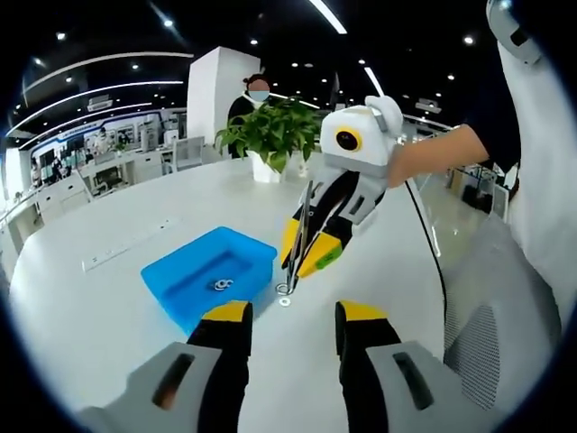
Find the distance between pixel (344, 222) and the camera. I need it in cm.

17.4 cm

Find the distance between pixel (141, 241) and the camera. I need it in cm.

32.5 cm

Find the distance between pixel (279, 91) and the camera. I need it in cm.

434.7 cm

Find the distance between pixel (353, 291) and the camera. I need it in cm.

26.2 cm

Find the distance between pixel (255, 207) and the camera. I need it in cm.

52.2 cm

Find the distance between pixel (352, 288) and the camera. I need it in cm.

26.8 cm

